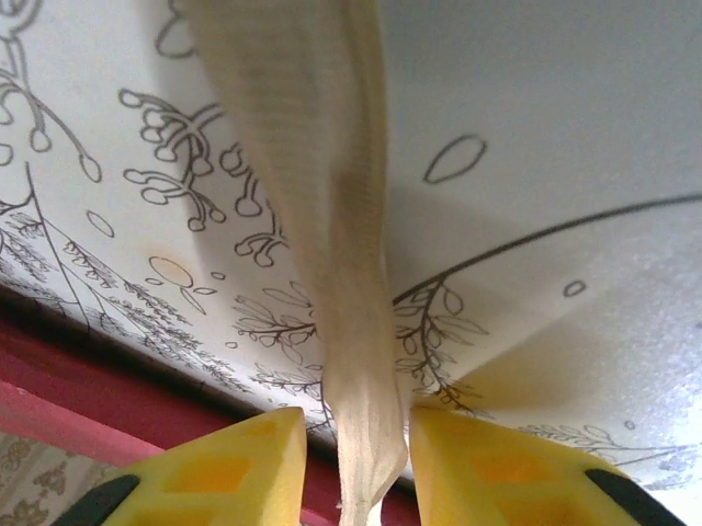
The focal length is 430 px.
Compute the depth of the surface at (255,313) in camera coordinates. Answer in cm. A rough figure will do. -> I'd estimate 8 cm.
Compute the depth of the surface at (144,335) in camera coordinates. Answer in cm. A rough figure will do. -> I'd estimate 12 cm.
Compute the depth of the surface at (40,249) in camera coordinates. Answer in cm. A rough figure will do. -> I'd estimate 9 cm.
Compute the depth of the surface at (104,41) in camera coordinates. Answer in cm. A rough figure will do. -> I'd estimate 4 cm.
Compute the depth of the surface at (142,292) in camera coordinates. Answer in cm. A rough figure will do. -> I'd estimate 9 cm.
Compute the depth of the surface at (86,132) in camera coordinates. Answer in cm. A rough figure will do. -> I'd estimate 5 cm.
